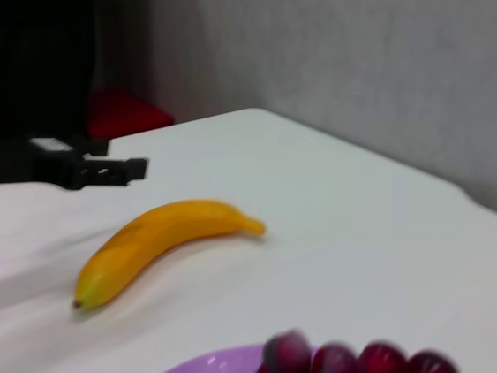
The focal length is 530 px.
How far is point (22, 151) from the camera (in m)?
0.409
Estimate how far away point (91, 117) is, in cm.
139.2
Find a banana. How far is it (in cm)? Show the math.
Position in the image: (177, 223)
Opposite edges: (78, 279), (237, 208)
Apparent size = sqrt((237 - 78)^2 + (279 - 208)^2) = 174 px
True size ≈ 16.5 cm
Depth = focal length * true size / apparent size = 530 * 16.5 / 174 = 50.3 cm
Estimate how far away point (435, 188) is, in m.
0.629
